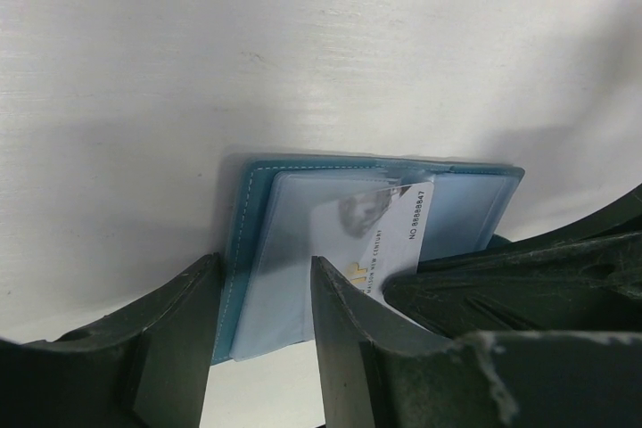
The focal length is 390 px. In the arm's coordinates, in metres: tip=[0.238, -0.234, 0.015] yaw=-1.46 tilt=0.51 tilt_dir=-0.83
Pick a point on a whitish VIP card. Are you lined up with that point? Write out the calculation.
Whitish VIP card: at (366, 226)
Spot straight below the gripper: (265, 261)
Gap right in the image ≈ 0.042 m
Gap up in the image ≈ 0.006 m
Image right, in the arm's axes = (cos(yaw), sin(yaw)) = (cos(-1.46), sin(-1.46)) = (0.111, -0.994)
Image up, in the arm's axes = (-sin(yaw), cos(yaw)) = (0.994, 0.111)
Move = gap right * image right + gap up * image up = 0.042 * (0.111, -0.994) + 0.006 * (0.994, 0.111) = (0.011, -0.041) m
Target = tip + move = (0.238, -0.234) + (0.011, -0.041) = (0.249, -0.275) m
Distance to move = sqrt(0.011^2 + (-0.041)^2) = 0.042 m
Lined up (within 0.02 m)? 0.042 >= 0.02, so no
